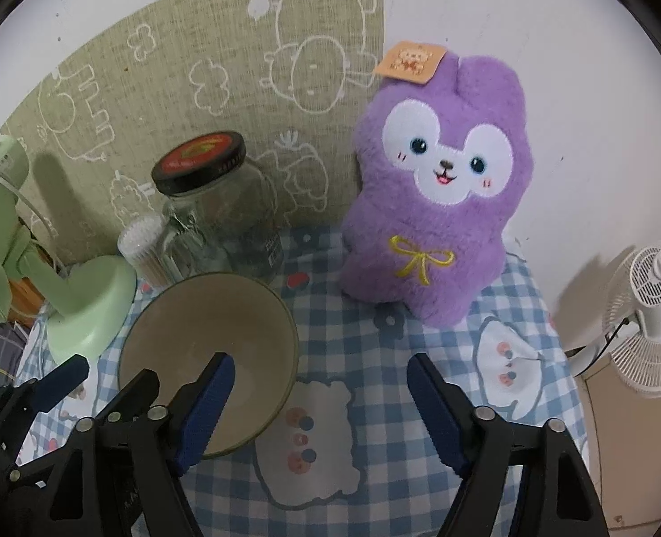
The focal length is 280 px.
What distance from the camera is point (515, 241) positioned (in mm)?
283

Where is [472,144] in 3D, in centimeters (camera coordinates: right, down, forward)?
(9.0, -8.0, 14.5)

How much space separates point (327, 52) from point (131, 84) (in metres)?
0.18

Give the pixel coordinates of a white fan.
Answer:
(648, 318)

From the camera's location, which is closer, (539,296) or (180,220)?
(180,220)

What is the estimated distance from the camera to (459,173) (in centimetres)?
15.1

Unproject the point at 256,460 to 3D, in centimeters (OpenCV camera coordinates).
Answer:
(-5.2, 13.7, 15.8)

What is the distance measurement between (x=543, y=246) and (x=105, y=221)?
0.63 meters

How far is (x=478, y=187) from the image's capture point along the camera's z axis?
5.98 inches

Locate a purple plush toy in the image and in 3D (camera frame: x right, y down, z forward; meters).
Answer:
(439, 193), at (0.068, -0.048, 0.159)

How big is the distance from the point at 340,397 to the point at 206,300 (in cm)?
12.2

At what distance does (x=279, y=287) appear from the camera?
0.26 meters

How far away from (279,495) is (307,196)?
0.27m

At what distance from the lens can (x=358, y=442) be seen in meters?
0.16

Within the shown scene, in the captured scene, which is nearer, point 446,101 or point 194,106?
point 446,101

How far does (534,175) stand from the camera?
245 mm

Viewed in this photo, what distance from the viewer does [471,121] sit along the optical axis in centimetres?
14.3

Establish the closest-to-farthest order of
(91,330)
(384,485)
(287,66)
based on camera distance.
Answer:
(384,485), (287,66), (91,330)

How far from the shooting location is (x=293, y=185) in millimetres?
266
